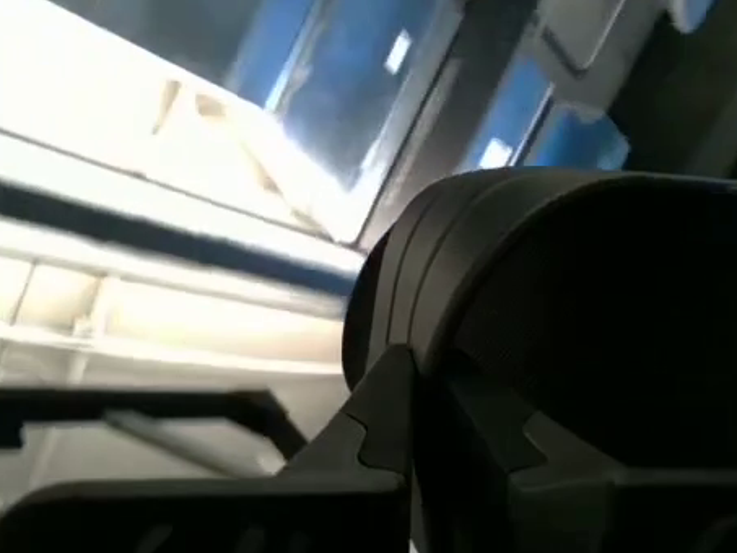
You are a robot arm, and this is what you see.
The camera depth at point column 555, row 433 is 0.07 metres.
From the viewpoint of this photo, point column 571, row 156 is 2.49 metres away.
From the camera, point column 573, row 83 is more distant than point column 152, row 366 by 0.74 metres.
The z-distance from the camera to point column 363, row 130 is 1.65 metres.
Looking through the camera, point column 459, row 142 is about 1.93 metres away.
